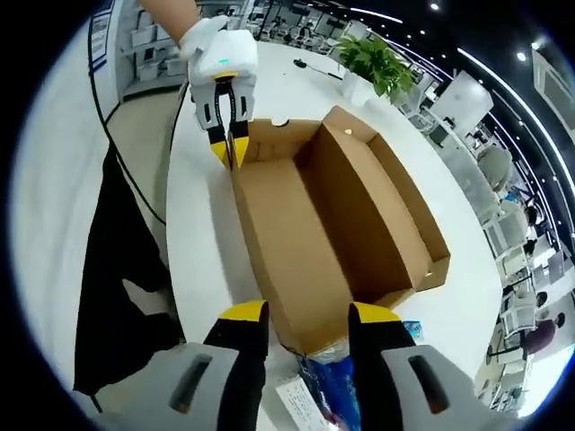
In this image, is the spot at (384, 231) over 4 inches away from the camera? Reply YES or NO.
YES

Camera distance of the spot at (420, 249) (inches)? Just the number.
10.9

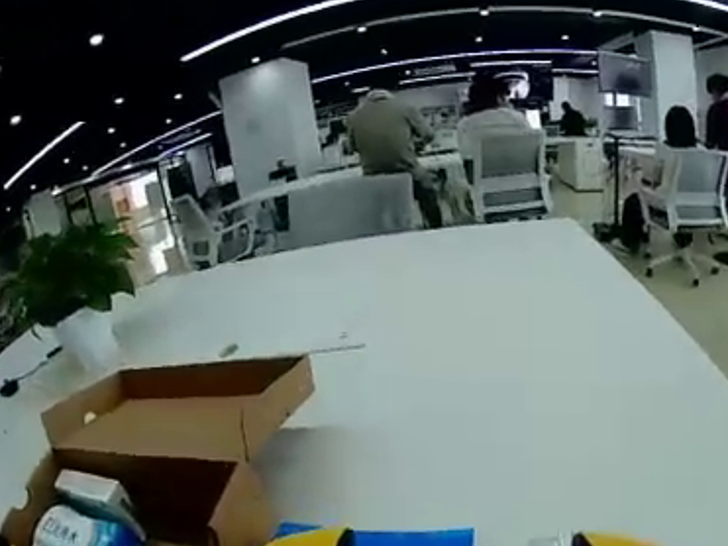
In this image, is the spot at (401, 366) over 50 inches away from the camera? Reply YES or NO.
NO

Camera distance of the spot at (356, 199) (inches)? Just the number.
56.8

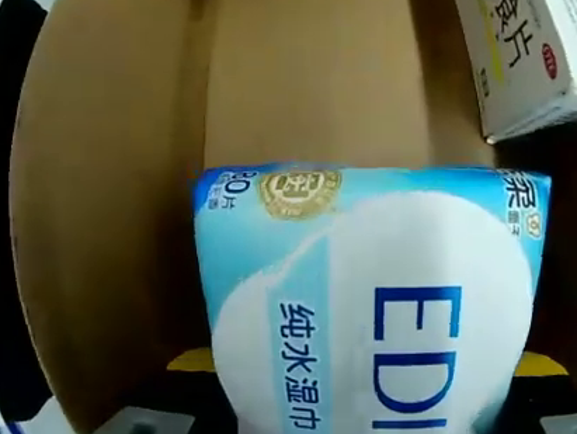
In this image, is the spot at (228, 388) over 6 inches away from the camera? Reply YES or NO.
NO

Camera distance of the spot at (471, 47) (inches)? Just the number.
3.7

